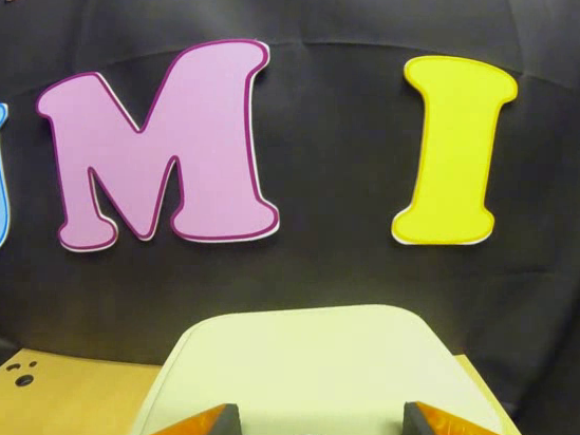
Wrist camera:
Question: What is the Euclidean distance between point (519, 189) and point (447, 230)?
Options: 24.9 centimetres | 13.9 centimetres
Answer: 13.9 centimetres

Question: Estimate depth: point (143, 341).
Options: 92.9 centimetres | 57.6 centimetres
Answer: 57.6 centimetres

Question: Work out how far point (392, 224) is from the camera's viewpoint.
Options: 15.3 centimetres | 31.5 centimetres | 22.0 centimetres | 45.1 centimetres
Answer: 45.1 centimetres

Question: Depth reading at point (126, 161)?
Options: 24.3 centimetres | 42.5 centimetres
Answer: 42.5 centimetres

Question: distance camera point (447, 230)
Options: 98.6 centimetres | 44.9 centimetres
Answer: 44.9 centimetres

